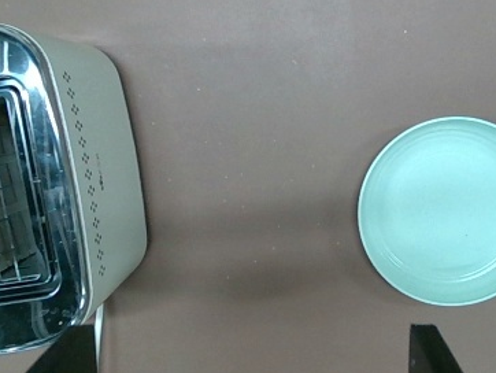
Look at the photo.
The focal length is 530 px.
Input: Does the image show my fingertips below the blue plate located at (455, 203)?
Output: yes
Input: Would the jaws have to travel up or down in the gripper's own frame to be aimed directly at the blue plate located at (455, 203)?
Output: down
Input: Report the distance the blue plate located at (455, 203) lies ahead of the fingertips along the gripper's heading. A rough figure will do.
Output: 40 centimetres
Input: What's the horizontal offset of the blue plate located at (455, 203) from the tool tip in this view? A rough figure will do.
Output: 19 centimetres to the right
